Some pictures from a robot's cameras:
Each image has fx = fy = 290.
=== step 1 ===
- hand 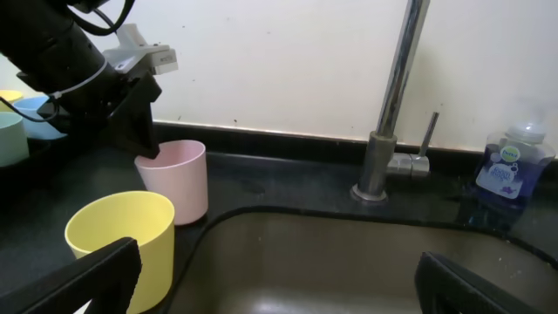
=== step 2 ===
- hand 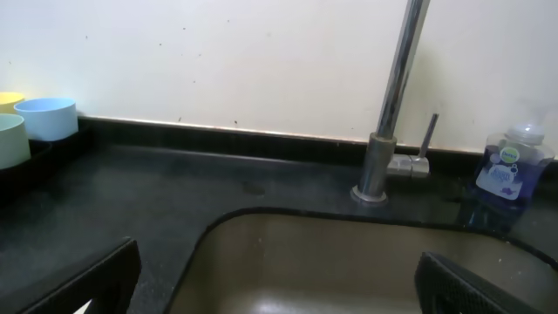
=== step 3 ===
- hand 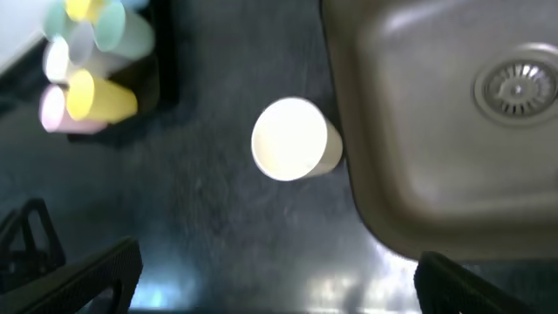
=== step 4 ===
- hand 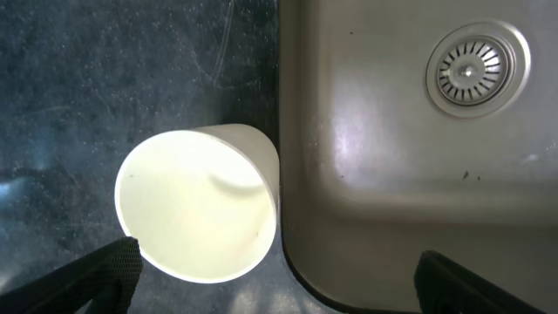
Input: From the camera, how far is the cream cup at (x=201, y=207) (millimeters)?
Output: 177 mm.
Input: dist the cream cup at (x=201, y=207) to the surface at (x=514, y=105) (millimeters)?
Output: 381 mm.
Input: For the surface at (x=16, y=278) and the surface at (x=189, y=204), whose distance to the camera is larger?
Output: The surface at (x=16, y=278).
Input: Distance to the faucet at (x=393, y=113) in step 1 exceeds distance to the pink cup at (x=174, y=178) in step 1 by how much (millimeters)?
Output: 78 mm.
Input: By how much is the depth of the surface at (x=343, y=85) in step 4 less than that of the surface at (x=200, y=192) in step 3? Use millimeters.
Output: 70 mm.
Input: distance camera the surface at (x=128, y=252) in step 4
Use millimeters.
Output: 90 mm.
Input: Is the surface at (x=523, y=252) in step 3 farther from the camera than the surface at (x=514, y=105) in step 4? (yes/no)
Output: No.
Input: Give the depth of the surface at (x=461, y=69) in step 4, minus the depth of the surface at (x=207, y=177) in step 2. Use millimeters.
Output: -104 mm.
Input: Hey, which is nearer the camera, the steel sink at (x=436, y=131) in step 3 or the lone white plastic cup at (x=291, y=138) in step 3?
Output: The lone white plastic cup.
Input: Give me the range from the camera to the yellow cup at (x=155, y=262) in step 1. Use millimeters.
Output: 219 mm.
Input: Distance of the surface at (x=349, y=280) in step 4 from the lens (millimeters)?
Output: 279 mm.
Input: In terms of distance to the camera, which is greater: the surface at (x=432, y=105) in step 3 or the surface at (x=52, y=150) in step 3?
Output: The surface at (x=52, y=150) in step 3.
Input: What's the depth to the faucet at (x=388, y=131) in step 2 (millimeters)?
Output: 382 mm.
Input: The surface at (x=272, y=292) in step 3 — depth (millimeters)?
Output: 350 mm.
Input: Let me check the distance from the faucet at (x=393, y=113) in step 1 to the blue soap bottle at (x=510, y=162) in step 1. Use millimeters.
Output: 200 mm.
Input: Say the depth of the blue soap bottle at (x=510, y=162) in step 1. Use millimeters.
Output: 408 mm.
